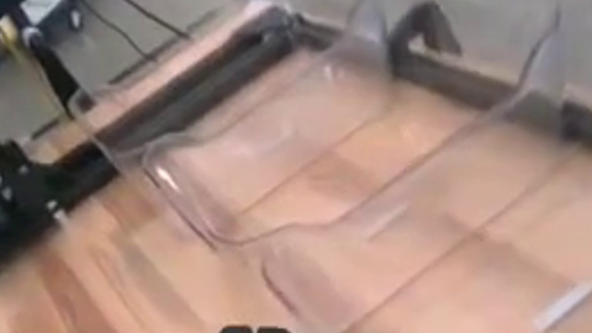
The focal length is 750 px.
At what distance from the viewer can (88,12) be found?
381.3cm

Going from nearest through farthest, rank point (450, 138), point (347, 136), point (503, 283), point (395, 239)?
1. point (503, 283)
2. point (395, 239)
3. point (450, 138)
4. point (347, 136)

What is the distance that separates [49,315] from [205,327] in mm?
160

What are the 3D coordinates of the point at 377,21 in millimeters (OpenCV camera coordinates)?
(66, -122, 669)

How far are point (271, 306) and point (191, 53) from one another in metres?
0.425

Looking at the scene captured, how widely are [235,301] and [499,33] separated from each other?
0.854 feet

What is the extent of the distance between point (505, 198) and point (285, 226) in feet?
0.525

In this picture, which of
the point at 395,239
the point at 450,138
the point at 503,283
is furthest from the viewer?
the point at 450,138

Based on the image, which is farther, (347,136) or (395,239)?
(347,136)

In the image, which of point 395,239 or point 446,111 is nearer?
point 395,239

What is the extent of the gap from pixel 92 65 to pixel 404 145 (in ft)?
9.365

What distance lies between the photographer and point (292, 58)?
791 millimetres

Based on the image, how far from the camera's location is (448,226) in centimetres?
52.4

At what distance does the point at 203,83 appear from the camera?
79.6 cm

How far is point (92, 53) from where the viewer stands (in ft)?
11.005

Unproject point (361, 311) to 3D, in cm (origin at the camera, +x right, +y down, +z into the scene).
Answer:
(4.1, 9.4, 48.9)

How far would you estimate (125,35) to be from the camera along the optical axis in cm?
338.8

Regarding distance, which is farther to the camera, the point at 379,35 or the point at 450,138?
the point at 379,35

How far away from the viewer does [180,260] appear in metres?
0.597

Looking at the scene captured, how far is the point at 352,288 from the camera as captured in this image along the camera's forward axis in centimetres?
50.8

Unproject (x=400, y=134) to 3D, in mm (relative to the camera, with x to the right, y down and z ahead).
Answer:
(81, -25, 623)

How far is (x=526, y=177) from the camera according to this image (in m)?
0.533

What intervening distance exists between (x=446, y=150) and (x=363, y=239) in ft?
0.330
